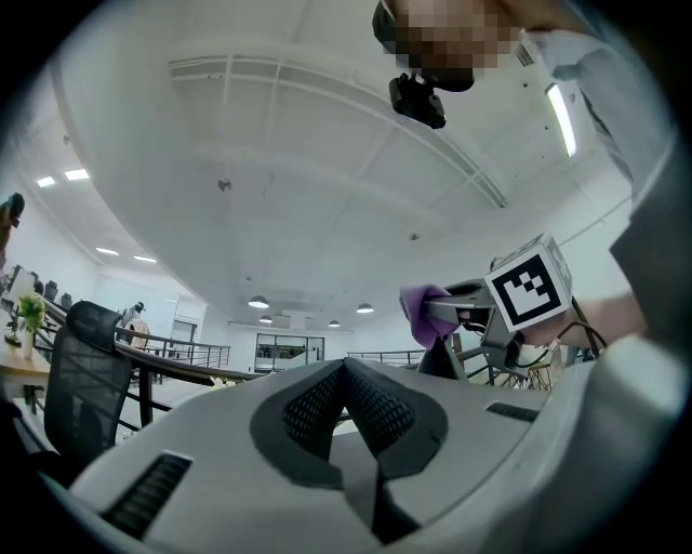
<question>The surface at 205,351 is how far from the camera? Roughly is fine.</question>
<answer>Approx. 386cm.</answer>
<question>Give the 3D distance separating the surface at 291,267 and the surface at 238,300. Roughly is fine.</question>
<answer>Approx. 311cm.</answer>
<question>I'd like the distance from the camera to the surface at 298,146. Roughly is fine.</question>
<answer>Approx. 189cm.</answer>
